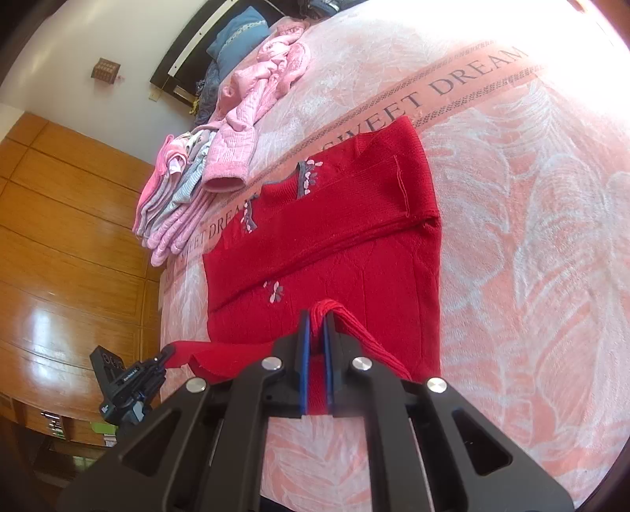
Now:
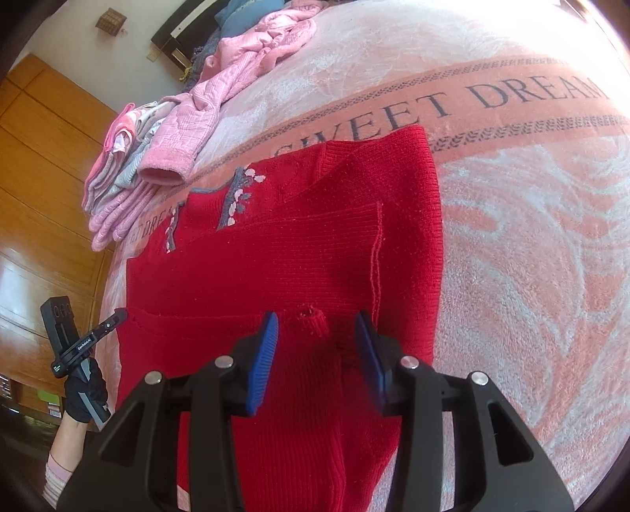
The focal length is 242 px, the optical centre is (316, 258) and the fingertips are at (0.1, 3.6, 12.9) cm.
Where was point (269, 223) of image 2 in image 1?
[338, 182]
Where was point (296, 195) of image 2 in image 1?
[349, 165]
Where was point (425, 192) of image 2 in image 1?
[415, 147]
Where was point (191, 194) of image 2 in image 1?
[265, 186]
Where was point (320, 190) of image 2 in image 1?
[363, 158]
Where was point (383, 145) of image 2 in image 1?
[390, 129]
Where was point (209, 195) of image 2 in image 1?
[281, 182]
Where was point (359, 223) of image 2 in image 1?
[387, 166]
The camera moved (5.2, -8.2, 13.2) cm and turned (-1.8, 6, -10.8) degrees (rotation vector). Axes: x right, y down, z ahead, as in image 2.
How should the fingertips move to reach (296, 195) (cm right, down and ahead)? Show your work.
In image 1: (349, 165)
Lens distortion: too large to triangulate
Estimated depth ≈ 18.0 cm
Right of the camera = (x − centre x) × depth / focal length = (296 − 316) × 18.0 / 242 = -1.5 cm
Down from the camera = (y − centre y) × depth / focal length = (195 − 258) × 18.0 / 242 = -4.7 cm
Offset = (right, down, depth) − fingertips = (-1.5, -4.7, 18.0) − (0.1, 3.6, 12.9) = (-1.6, -8.3, 5.1) cm
Between the fingers? no
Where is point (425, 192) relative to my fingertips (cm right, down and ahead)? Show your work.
In image 1: (415, 147)
Lens distortion: too large to triangulate
Estimated depth ≈ 12.0 cm
Right of the camera ≈ 6.0 cm
Down from the camera ≈ -3.7 cm
Offset = (right, down, depth) − fingertips = (6.0, -3.7, 12.0) − (0.1, 3.6, 12.9) = (5.9, -7.3, -0.9) cm
Between the fingers? no
